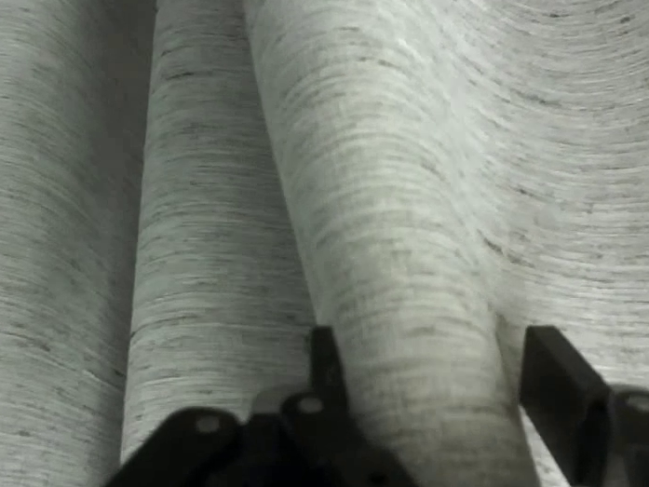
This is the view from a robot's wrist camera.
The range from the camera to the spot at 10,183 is 34 cm.
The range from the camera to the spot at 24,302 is 32 cm.
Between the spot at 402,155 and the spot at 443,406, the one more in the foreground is the spot at 443,406.
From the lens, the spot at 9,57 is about 38 cm away.
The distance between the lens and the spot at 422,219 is 18 cm.
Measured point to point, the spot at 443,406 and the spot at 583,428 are 3 cm apart.
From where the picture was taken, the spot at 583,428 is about 13 cm away.
